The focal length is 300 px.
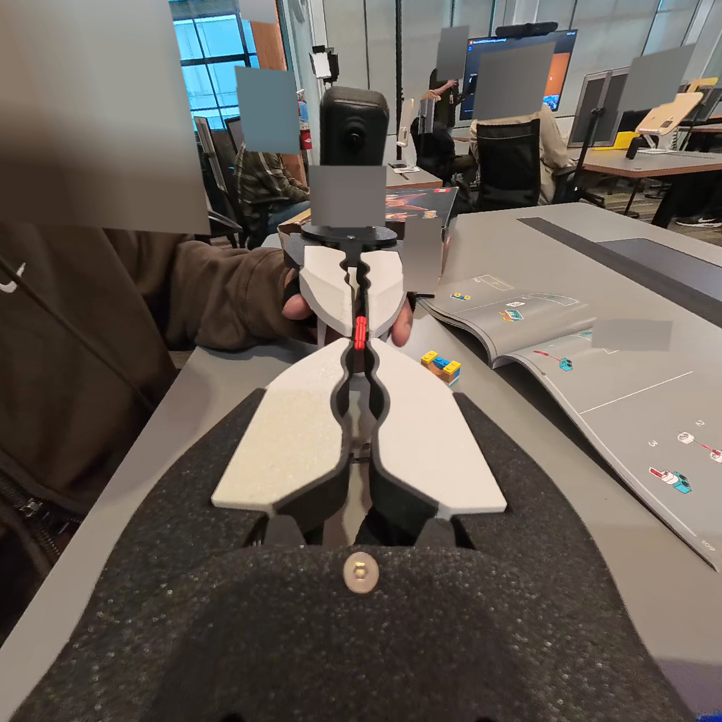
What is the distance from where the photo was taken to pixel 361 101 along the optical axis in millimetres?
186

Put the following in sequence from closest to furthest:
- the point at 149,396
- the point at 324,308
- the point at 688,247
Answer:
the point at 324,308 → the point at 149,396 → the point at 688,247

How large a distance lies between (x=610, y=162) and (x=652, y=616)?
2.658 metres

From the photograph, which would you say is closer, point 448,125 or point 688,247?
point 688,247

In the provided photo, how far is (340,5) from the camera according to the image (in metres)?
4.319

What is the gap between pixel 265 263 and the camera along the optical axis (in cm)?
31.8

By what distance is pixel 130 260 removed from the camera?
12.23 inches

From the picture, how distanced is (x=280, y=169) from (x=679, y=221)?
3.681m

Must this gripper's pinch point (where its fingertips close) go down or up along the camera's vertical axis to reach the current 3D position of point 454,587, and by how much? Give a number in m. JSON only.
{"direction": "down", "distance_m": 0.044}

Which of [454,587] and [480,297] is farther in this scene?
[480,297]

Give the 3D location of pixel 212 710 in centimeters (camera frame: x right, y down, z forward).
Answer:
(-1.8, 4.3, 3.7)

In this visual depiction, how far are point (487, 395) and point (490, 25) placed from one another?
22.731 ft

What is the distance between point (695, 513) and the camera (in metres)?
0.175

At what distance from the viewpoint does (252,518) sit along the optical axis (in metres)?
0.061

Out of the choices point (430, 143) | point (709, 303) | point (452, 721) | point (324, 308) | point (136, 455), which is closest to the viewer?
point (452, 721)

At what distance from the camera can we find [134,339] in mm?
286

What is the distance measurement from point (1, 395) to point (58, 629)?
141 mm

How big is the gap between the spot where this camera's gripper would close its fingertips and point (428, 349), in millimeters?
194

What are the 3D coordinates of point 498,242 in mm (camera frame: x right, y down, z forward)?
(252, -217, 557)

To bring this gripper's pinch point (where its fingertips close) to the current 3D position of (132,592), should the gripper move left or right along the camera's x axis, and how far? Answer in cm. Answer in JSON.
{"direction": "left", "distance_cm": 3.8}

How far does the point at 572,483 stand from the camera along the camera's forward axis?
19.8 centimetres

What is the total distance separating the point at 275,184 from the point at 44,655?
2.079m

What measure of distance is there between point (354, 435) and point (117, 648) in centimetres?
20.4

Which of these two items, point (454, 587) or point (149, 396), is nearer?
point (454, 587)

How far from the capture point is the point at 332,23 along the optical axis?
174.43 inches

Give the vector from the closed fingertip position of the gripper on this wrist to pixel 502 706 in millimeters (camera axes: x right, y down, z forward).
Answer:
(18, 52, -107)

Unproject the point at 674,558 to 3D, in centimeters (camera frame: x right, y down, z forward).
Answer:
(16.7, 10.5, 16.1)
